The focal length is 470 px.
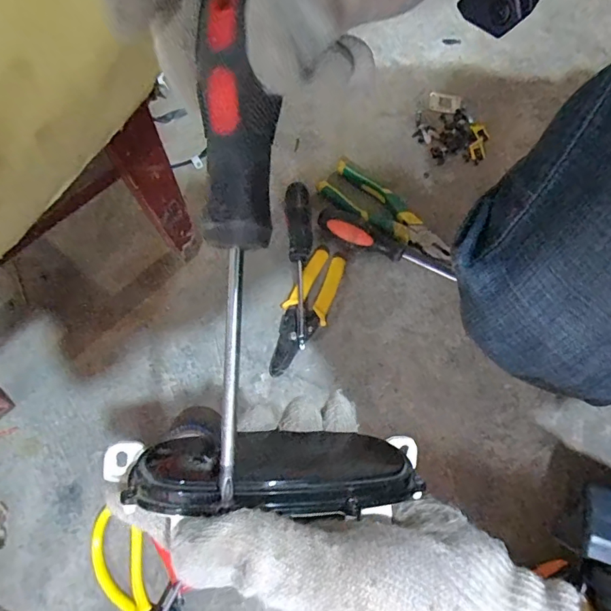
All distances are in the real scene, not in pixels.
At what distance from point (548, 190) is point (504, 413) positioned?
329 mm

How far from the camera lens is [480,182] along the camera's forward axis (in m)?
0.638

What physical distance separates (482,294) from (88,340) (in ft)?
1.467

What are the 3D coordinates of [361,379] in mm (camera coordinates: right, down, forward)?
(63, 83, 531)

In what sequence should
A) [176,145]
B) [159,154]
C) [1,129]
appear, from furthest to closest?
[176,145] → [159,154] → [1,129]

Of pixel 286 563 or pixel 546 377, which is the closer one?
pixel 286 563

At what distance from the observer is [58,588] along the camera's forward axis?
44.5 centimetres

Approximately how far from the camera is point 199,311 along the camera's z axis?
565 mm

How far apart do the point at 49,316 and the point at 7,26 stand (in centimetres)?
38.3

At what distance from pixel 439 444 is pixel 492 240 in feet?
0.993

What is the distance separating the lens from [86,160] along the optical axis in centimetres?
28.0

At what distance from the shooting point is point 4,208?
247 millimetres

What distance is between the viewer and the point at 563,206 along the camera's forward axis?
0.789 ft

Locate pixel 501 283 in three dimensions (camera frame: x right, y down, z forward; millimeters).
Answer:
(103, -12, 250)

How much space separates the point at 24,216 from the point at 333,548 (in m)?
0.234

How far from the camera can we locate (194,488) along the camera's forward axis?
0.633 ft

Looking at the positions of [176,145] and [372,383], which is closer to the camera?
[372,383]

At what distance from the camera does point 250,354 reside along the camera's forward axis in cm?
54.3

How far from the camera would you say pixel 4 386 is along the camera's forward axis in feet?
1.697

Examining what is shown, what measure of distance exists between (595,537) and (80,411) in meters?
0.482

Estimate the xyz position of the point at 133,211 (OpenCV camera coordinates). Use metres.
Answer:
(-0.220, -0.119, 0.603)

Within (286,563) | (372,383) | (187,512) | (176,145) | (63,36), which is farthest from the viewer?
(176,145)
